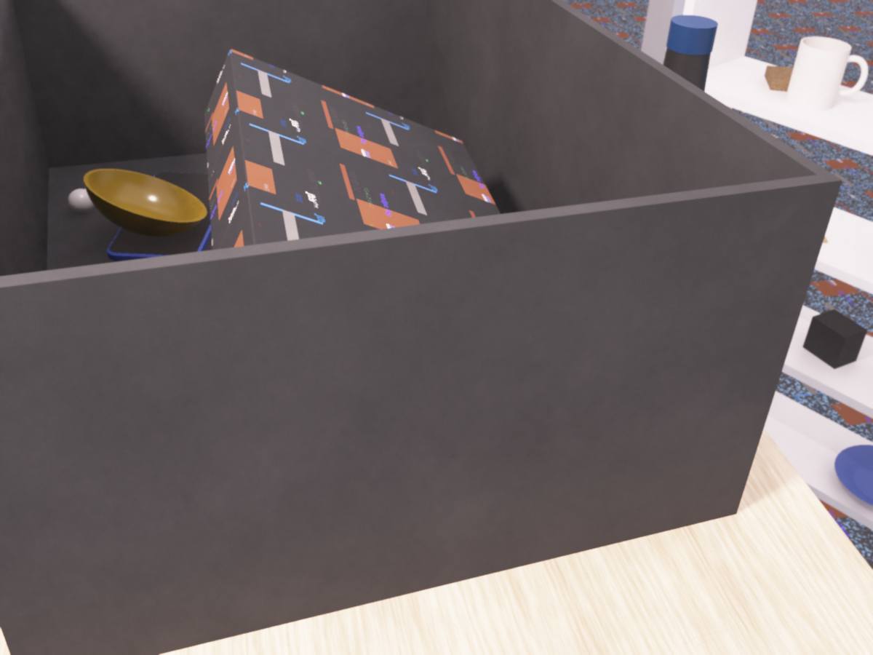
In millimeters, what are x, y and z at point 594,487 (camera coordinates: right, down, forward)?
(85, 86, 495)

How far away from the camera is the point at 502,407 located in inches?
17.27

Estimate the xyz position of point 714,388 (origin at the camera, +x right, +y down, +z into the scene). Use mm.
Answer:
(146, 32, 481)

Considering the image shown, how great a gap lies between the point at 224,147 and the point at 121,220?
19.6 centimetres

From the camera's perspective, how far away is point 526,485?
47.6 centimetres

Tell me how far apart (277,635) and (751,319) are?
289 mm

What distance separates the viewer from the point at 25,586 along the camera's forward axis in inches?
15.94

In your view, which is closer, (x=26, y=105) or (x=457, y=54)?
(x=26, y=105)

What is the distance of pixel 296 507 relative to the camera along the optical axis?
431 millimetres

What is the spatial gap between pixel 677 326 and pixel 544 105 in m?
0.31

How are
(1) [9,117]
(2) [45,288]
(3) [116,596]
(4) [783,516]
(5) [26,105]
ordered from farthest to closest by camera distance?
(5) [26,105] → (1) [9,117] → (4) [783,516] → (3) [116,596] → (2) [45,288]

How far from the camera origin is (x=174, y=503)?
40.6 centimetres

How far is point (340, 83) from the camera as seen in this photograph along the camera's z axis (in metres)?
0.94

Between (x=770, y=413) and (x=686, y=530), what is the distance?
4.832 ft

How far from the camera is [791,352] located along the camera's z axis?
1709mm

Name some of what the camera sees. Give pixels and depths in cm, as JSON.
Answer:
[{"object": "bowl", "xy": [143, 201], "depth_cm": 80.4}]

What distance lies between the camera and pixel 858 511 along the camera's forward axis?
66.28 inches

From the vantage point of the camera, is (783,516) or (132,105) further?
(132,105)
